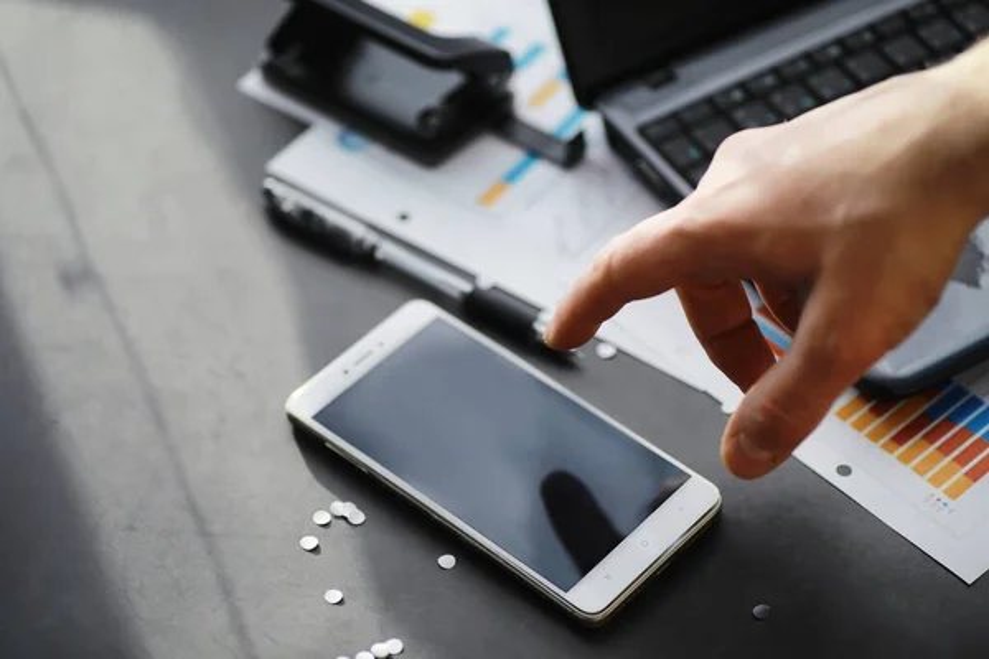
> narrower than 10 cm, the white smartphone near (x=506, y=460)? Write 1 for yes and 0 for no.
1
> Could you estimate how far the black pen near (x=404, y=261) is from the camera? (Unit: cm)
89 cm
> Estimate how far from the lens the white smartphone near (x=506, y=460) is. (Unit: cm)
81 cm
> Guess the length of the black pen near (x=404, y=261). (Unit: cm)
13 cm
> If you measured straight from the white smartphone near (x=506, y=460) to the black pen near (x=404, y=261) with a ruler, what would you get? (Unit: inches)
5 in
